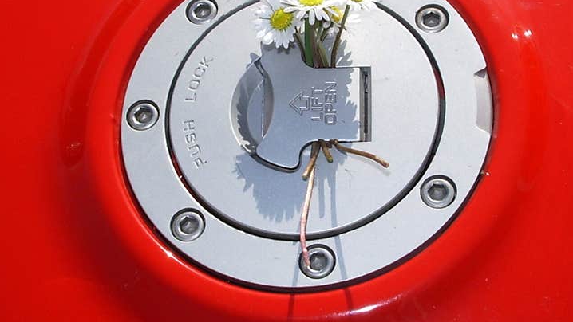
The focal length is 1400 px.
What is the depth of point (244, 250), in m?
0.418
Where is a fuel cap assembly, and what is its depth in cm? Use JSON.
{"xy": [274, 116], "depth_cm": 43.0}
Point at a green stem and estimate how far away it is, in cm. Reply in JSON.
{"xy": [337, 38], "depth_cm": 42.3}
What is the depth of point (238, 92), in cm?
43.8
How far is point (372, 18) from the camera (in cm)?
44.2
